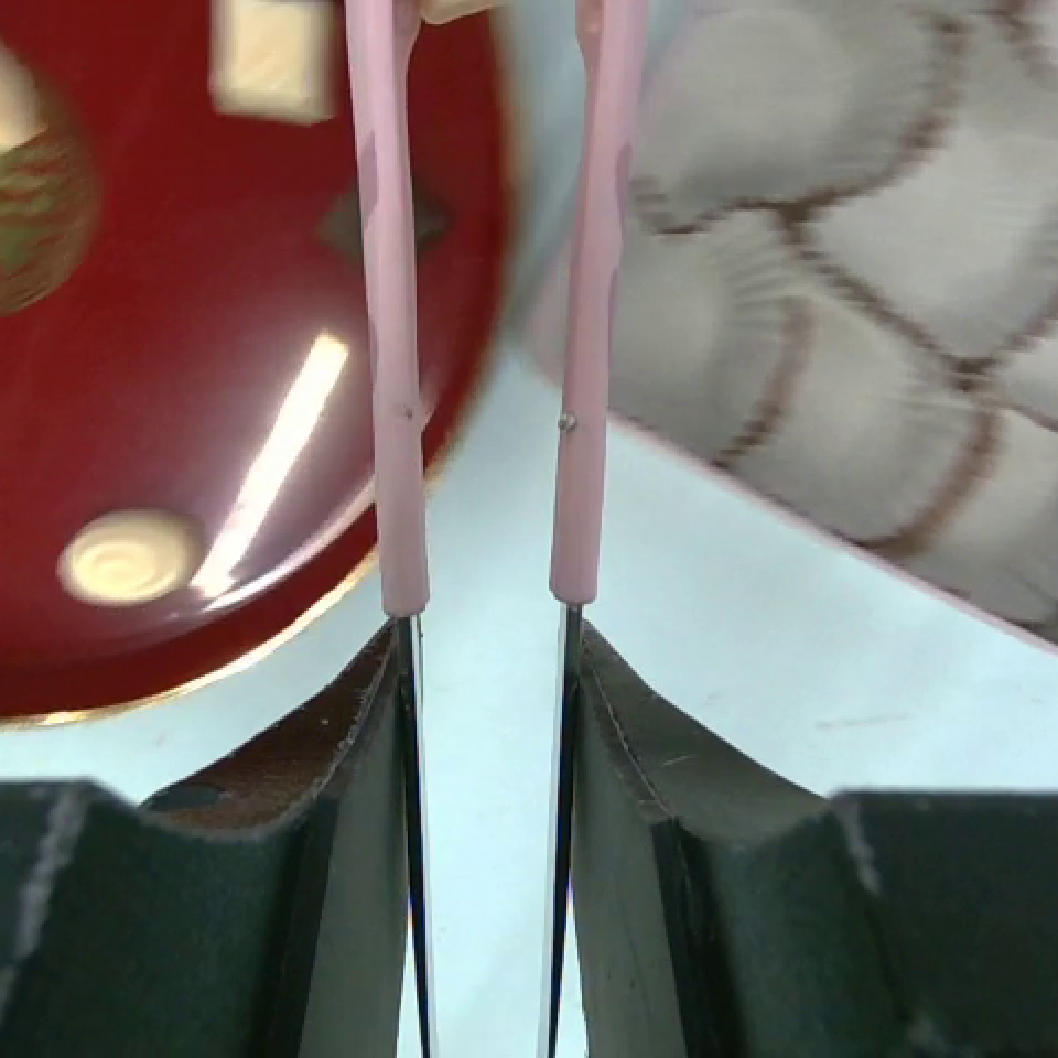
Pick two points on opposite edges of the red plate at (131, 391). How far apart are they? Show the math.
Actual size ≈ 18.0 cm
Edges: (45, 712), (208, 98)
Apparent size = √((208 − 45)² + (712 − 98)²) = 635 px
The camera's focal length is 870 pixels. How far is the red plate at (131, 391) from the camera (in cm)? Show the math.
Distance from the camera = focal length × actual size / apparent size = 870 × 18.0 / 635 = 24.7 cm
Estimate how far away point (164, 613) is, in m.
0.264
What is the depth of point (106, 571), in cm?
24.8
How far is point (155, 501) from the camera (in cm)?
25.7
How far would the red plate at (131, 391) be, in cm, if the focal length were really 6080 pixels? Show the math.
Distance from the camera = focal length × actual size / apparent size = 6080 × 18.0 / 635 = 172.3 cm
